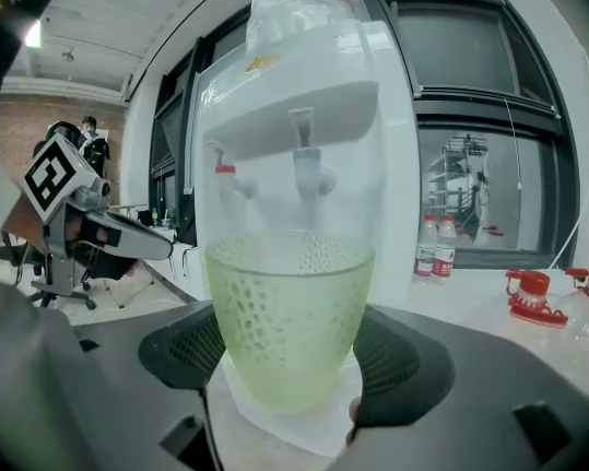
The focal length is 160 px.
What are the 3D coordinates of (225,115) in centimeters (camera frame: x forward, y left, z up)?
(18.9, 9.8, 16.9)

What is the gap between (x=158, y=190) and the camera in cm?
177.1

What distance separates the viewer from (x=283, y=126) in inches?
7.27

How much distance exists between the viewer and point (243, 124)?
191mm

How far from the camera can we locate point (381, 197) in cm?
13.7

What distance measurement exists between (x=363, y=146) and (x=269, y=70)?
0.151 meters

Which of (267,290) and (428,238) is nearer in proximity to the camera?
(267,290)

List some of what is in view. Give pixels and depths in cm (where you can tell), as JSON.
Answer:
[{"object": "cup", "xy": [291, 321], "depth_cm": 5.6}, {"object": "white water dispenser", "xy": [299, 113]}]

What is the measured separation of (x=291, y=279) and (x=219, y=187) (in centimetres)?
17.3

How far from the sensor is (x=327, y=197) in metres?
0.185

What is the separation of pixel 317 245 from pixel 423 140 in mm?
954

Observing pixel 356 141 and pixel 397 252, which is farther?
pixel 356 141

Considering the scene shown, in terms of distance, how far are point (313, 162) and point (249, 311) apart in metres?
0.121

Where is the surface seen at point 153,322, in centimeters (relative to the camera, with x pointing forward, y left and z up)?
(5.1, 5.7, -3.7)

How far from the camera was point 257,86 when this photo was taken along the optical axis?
0.520 feet

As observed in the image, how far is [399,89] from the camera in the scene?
10.3cm

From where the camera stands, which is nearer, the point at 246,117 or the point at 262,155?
the point at 246,117

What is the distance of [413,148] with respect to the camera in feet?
0.366
